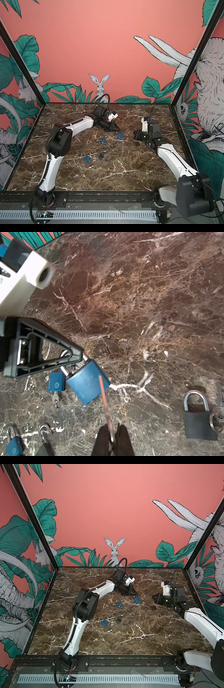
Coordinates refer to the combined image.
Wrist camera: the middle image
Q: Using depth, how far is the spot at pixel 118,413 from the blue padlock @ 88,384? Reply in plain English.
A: About 3.3 inches, straight-line.
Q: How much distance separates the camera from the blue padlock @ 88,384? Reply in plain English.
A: The depth is 7.8 inches.
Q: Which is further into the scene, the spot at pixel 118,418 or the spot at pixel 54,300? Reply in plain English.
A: The spot at pixel 54,300 sits farther back.
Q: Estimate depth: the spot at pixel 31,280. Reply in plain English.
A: Roughly 7.4 inches.
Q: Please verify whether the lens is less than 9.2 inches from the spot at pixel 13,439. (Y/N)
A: N
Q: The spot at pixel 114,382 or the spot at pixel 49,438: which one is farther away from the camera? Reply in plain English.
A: I'd go with the spot at pixel 49,438.
